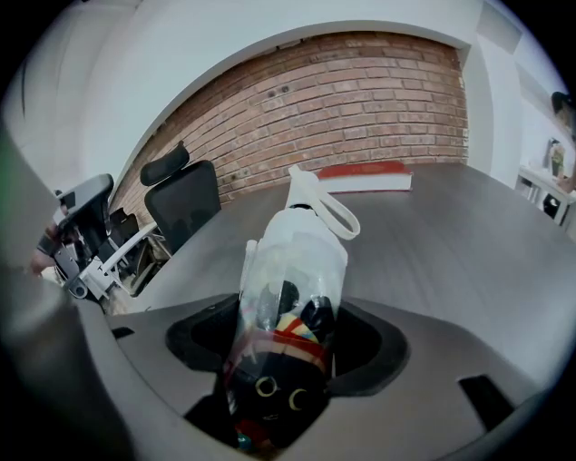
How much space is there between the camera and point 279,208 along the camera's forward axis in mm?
422

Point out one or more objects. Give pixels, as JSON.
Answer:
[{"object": "table", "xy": [451, 233]}, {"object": "umbrella", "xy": [292, 269]}]

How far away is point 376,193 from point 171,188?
997 mm

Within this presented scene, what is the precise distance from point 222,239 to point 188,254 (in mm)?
121

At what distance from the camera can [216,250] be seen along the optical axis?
32.6 centimetres

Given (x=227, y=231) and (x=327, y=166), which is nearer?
(x=227, y=231)

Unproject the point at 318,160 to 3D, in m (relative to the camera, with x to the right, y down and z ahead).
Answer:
(0.166, -0.379, 0.679)

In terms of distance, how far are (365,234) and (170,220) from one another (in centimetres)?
99.8

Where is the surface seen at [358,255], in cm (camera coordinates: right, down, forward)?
(10.7, 3.8, 19.2)

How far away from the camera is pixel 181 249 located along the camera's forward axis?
39.7 cm

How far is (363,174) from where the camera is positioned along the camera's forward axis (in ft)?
1.103

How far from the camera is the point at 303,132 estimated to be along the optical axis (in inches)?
24.04

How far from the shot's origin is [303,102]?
522mm

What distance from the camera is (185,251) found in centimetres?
37.1

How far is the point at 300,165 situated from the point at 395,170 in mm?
506

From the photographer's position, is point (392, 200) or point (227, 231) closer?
point (392, 200)

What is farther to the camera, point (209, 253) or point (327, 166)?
point (327, 166)

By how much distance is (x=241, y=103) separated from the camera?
557mm
